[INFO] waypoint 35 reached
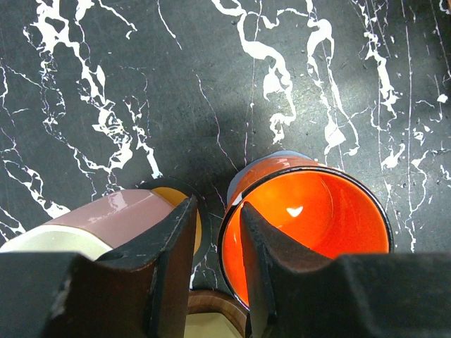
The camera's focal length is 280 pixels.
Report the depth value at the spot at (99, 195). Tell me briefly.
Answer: Roughly 24.2 centimeters from the viewpoint.
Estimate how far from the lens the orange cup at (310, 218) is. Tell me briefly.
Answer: It's roughly 21.6 centimeters from the lens.
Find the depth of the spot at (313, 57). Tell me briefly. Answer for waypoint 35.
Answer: Its depth is about 20.5 centimeters.
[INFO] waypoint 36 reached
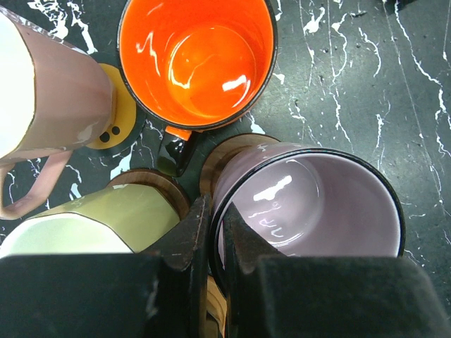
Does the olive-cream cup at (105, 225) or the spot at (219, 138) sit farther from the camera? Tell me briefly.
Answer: The spot at (219, 138), by depth.
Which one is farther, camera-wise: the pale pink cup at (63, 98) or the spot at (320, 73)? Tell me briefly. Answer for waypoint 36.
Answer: the spot at (320, 73)
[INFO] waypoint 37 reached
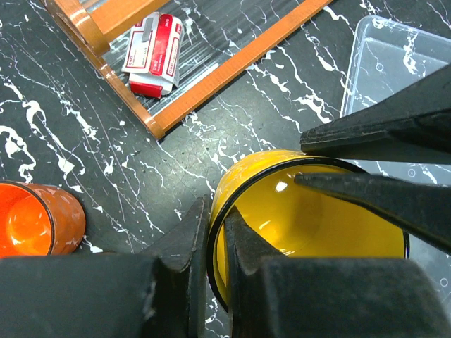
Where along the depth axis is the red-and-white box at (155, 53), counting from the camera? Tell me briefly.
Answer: 29.6 centimeters or so.
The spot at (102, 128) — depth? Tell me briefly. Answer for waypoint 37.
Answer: Its depth is about 32.2 centimeters.
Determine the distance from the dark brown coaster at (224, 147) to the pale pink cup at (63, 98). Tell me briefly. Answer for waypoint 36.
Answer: Somewhere around 12.5 centimeters.
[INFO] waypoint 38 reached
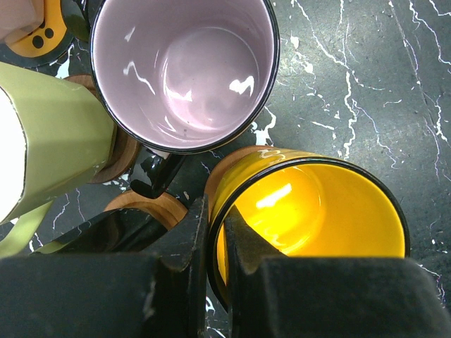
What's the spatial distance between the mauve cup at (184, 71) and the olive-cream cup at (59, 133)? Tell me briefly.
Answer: Looks like 10.7 centimeters.
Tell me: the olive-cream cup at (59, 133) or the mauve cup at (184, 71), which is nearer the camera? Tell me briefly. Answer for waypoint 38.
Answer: The olive-cream cup, it seems.
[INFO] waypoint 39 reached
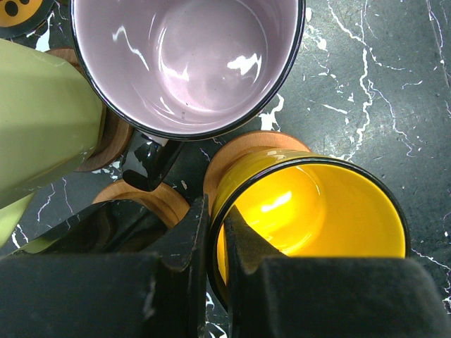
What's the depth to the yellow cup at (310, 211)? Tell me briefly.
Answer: 17.6 centimeters from the camera.
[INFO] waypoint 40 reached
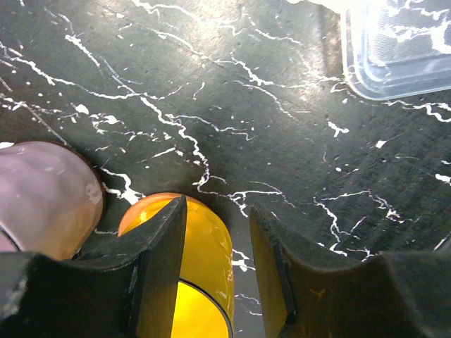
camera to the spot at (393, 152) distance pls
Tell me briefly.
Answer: Somewhere near 20.1 centimeters.
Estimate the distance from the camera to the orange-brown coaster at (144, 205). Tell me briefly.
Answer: Roughly 21.4 centimeters.
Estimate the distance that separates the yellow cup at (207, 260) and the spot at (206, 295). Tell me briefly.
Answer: Just about 2.4 centimeters.
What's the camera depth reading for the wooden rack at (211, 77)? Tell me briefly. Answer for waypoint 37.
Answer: Roughly 31.9 centimeters.
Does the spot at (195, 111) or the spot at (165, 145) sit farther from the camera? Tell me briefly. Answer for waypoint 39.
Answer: The spot at (195, 111) is farther.
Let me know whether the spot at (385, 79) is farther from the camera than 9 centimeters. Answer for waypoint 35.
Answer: Yes
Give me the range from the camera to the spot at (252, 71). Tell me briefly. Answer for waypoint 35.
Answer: Looks like 21.1 centimeters.
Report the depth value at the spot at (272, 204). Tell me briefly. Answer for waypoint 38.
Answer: It's 17.4 centimeters away.
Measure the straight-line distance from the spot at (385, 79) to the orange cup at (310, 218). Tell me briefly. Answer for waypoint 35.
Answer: Somewhere around 11.8 centimeters.
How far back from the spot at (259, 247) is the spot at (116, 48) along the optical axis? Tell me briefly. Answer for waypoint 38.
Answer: About 5.5 centimeters further away.
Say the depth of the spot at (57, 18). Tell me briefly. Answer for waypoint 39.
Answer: Maybe 19.1 centimeters.
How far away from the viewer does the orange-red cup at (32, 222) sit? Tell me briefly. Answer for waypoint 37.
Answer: Close to 29.7 centimeters.
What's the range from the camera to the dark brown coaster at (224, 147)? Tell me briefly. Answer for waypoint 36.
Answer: The depth is 23.5 centimeters.
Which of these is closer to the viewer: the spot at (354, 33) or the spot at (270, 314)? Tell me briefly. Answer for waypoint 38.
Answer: The spot at (270, 314).
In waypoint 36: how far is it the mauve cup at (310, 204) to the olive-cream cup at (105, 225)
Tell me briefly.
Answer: My estimate is 12.4 centimeters.
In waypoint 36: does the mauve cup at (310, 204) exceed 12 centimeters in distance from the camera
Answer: Yes
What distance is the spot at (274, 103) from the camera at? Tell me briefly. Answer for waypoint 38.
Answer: The camera is 21.4 centimeters from the spot at (274, 103).
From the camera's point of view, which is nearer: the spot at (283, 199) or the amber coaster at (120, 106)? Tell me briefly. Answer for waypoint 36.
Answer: The spot at (283, 199) is closest.
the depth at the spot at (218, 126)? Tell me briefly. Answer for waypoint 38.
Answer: It's roughly 21.1 centimeters from the lens.
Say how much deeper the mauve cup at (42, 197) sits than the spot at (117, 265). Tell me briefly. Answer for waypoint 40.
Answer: It's 9.3 centimeters deeper.
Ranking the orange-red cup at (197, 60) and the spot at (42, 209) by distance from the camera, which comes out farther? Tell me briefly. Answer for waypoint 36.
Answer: It's the spot at (42, 209).
